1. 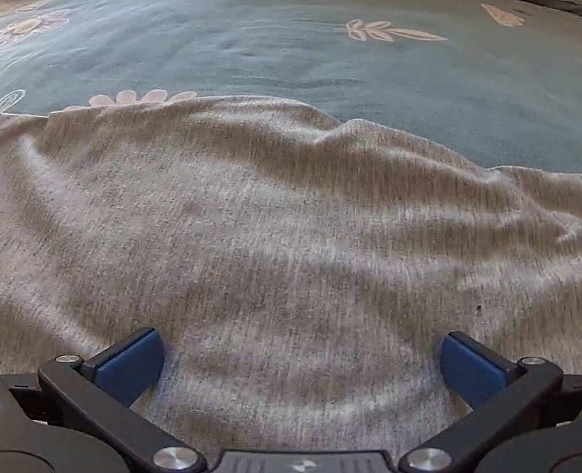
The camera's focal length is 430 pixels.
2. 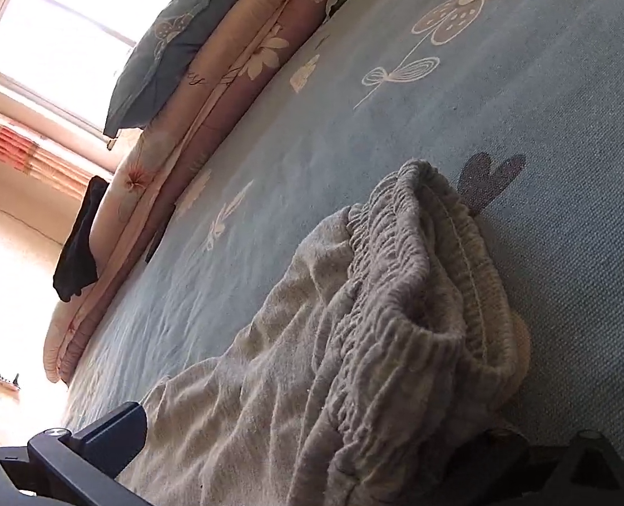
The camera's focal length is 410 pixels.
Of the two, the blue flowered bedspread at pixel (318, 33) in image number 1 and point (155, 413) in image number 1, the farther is the blue flowered bedspread at pixel (318, 33) in image number 1.
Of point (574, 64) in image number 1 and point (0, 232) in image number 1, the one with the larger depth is point (574, 64) in image number 1.
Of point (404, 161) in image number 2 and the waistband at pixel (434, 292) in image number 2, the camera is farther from point (404, 161) in image number 2.
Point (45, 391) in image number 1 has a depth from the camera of 7.4 centimetres.
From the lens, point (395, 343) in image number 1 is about 14.3 centimetres away.
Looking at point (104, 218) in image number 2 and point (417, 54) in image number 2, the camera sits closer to point (417, 54) in image number 2.
